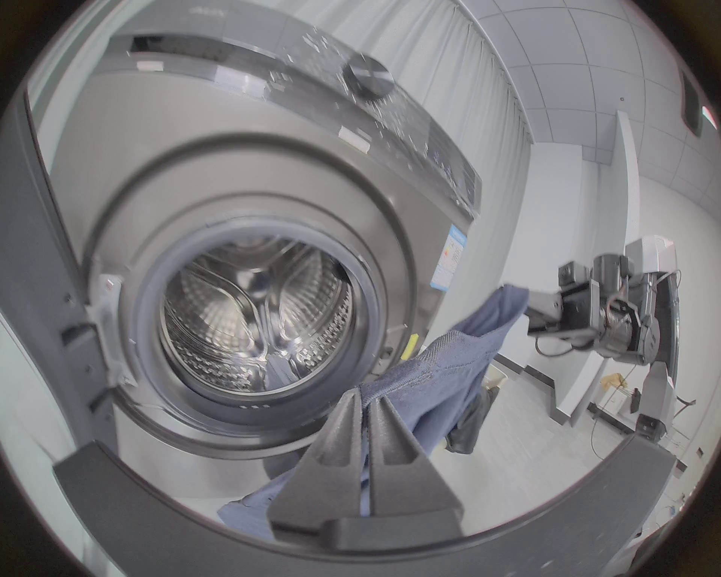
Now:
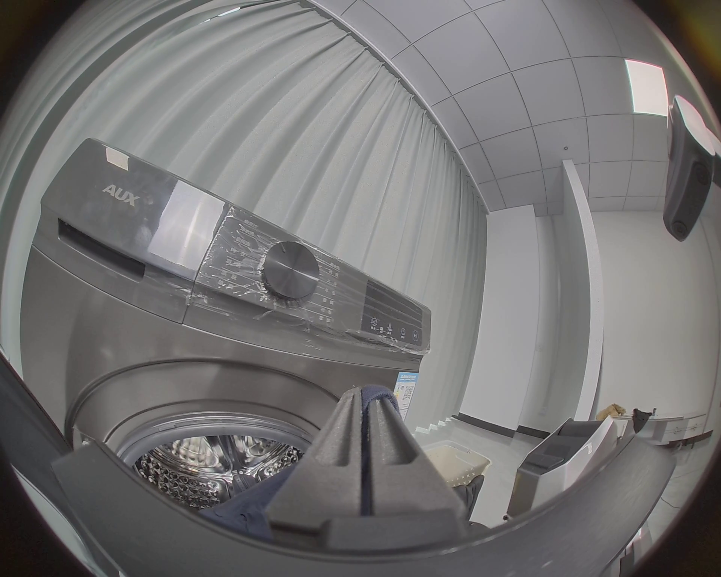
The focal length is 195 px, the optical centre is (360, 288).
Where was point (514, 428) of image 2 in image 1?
[522, 366]
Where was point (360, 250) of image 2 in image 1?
hidden
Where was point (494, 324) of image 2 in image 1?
[522, 257]
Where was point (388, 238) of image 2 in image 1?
hidden
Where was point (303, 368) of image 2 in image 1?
[373, 173]
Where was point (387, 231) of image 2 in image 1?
hidden
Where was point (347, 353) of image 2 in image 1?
[413, 176]
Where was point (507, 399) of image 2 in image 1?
[521, 334]
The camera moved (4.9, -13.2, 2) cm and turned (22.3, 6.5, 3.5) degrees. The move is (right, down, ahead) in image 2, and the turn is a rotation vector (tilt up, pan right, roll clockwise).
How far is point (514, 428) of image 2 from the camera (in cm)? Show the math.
Match in image 1: (522, 366)
Lens distortion: too large to triangulate
Estimated depth ≈ 144.4 cm
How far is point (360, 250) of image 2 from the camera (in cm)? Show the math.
Match in image 1: hidden, so can't triangulate
Estimated depth ≈ 97.9 cm
